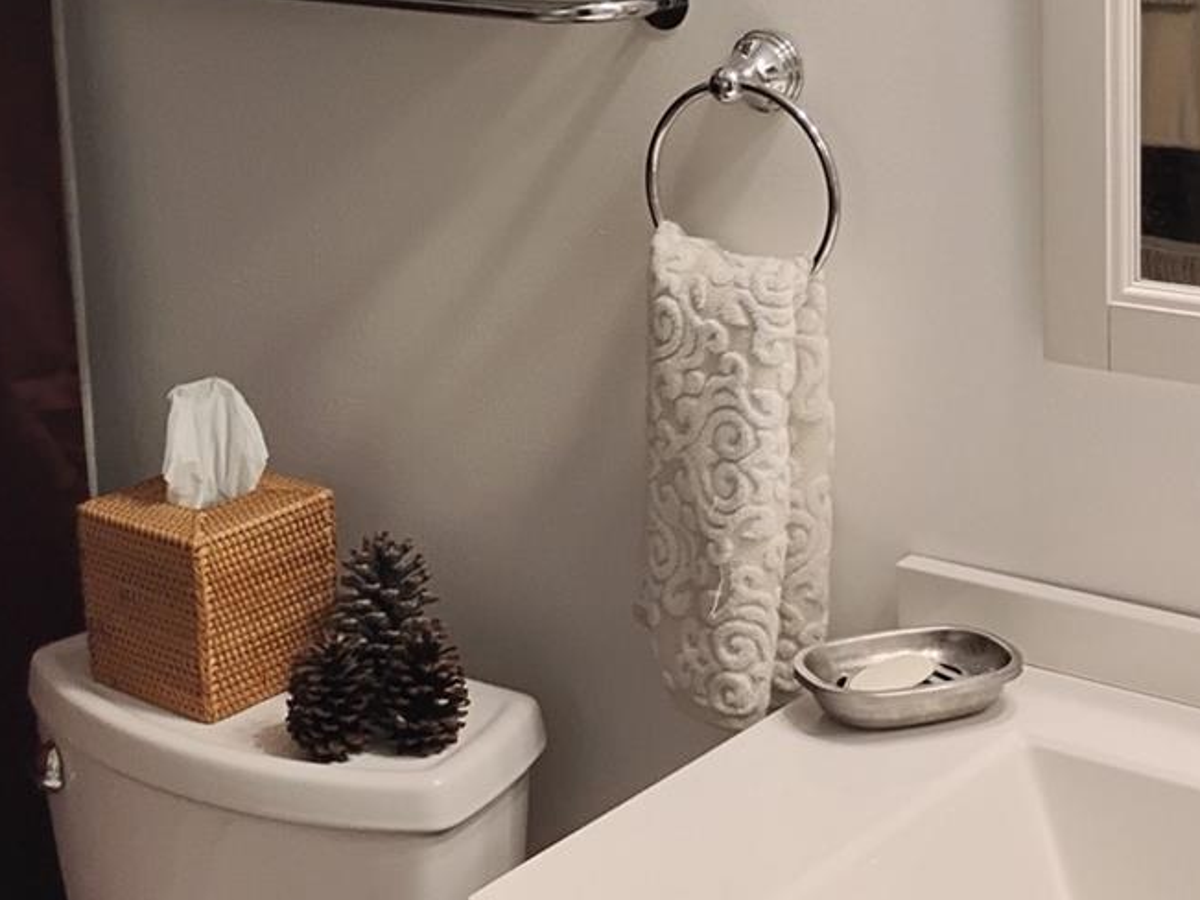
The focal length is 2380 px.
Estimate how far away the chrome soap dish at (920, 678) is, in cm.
152.2
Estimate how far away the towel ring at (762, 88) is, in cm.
163.7
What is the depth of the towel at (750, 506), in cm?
166.0
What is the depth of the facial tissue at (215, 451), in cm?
188.3
